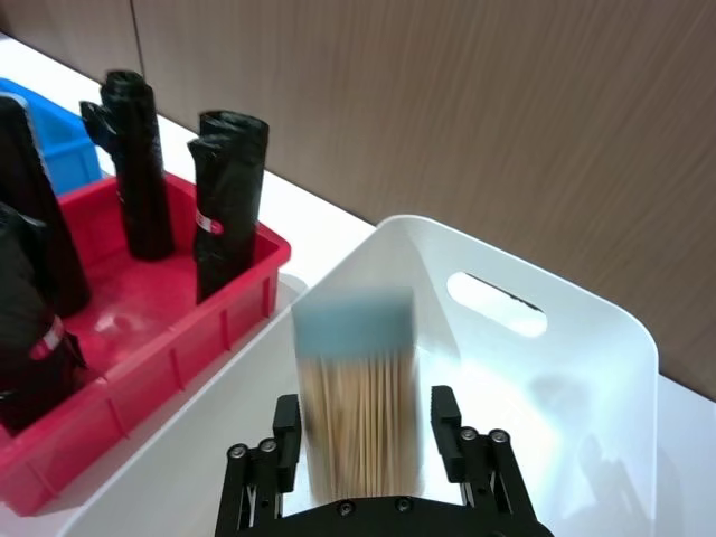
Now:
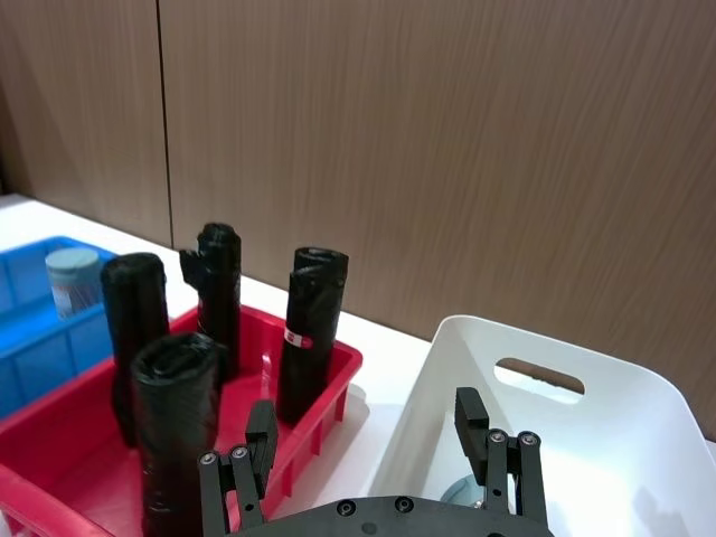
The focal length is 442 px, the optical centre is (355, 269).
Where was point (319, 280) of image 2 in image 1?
[222, 153]
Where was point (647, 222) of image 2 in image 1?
[692, 116]
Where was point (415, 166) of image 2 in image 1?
[400, 15]
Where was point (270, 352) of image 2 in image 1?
hidden
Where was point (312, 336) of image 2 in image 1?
[222, 220]
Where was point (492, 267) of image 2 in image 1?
[482, 160]
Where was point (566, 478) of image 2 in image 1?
[505, 413]
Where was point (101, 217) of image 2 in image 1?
[77, 63]
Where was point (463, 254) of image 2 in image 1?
[450, 140]
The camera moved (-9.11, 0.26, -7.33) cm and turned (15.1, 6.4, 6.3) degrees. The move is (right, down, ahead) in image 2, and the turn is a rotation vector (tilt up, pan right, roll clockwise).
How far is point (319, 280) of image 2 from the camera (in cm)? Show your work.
Same point in image 1: (222, 153)
Lens distortion: small
Corrected for the turn = (222, 153) rotated by (-15.1, -6.4, -6.3) degrees = (165, 288)
Shift in x = 165 − 319 = -154 px
Pixels from centre = 165 − 355 = -190 px
Depth = (focal length × move right − pixels from centre × move ahead) / shift = (442 × (-9.11) − (-190) × (-7.33)) / (-154) = (-4026.62 − 1392.7) / (-154) = -5419.32 / (-154) = 35.2 cm
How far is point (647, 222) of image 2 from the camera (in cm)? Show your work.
Same point in image 1: (692, 116)
Lens distortion: small
Corrected for the turn = (692, 116) rotated by (-15.1, -6.4, -6.3) degrees = (593, 216)
Shift in x = 593 − 647 = -54 px
Pixels from centre = 593 − 355 = 238 px
Depth = (focal length × move right − pixels from centre × move ahead) / shift = (442 × (-9.11) − 238 × (-7.33)) / (-54) = (-4026.62 − (-1744.54)) / (-54) = -2282.08 / (-54) = 42.3 cm
